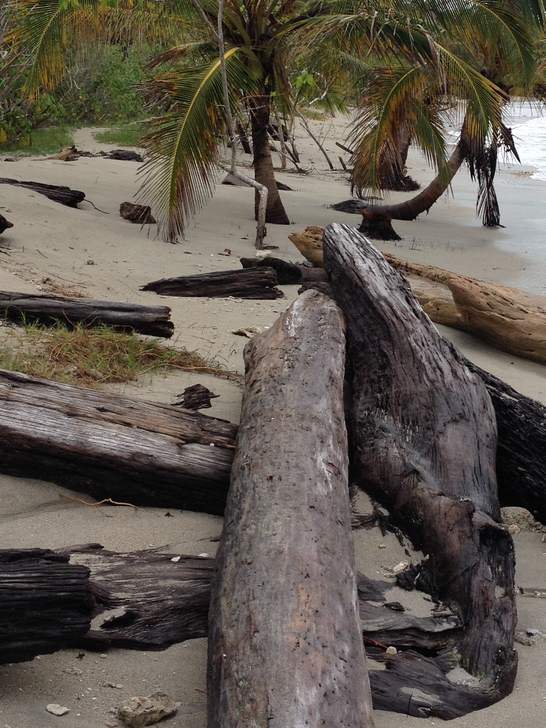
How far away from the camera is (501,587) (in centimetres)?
302

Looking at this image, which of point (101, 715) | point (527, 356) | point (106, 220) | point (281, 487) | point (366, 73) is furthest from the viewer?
point (366, 73)

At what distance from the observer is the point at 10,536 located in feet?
10.6

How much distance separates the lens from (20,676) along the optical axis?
2.55 m

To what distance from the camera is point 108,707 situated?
251 centimetres

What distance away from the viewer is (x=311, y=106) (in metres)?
16.3

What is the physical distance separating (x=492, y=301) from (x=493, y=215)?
7.76 m

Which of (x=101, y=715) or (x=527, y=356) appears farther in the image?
(x=527, y=356)

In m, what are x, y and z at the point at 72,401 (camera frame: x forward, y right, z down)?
(3.72, -0.76, 0.14)

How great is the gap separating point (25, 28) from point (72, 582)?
365 inches

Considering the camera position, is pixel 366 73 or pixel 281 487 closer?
pixel 281 487

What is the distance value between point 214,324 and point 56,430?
8.61ft

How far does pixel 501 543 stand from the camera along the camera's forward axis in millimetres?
3176

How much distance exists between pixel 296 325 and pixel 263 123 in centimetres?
722

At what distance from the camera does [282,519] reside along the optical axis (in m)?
2.82

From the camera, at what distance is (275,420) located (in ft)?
11.5

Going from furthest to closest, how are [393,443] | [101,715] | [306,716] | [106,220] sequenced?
[106,220]
[393,443]
[101,715]
[306,716]

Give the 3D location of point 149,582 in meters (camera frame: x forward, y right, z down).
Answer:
(2.92, -0.37, 0.66)

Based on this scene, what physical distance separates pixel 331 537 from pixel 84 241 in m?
6.50

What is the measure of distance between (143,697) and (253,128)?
9490 millimetres

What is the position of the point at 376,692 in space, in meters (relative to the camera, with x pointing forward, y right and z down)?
(2.63, 0.29, 0.90)

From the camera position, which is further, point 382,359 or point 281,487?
point 382,359

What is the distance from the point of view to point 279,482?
3.04 meters
